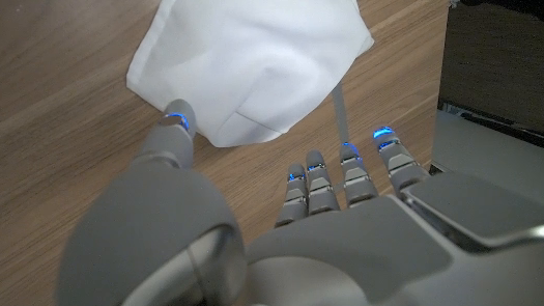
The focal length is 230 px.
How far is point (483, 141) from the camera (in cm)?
148.0
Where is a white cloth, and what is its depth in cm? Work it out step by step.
Position in the image: (255, 40)
Opposite edges: (137, 51), (362, 51)
Size in pixels = 362 - 137 = 225 px
Actual size ≈ 25.4 cm
Depth = focal length · actual size / size in pixels = 230 · 25.4 / 225 = 26.0 cm
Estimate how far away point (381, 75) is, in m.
0.378
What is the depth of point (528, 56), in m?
1.167
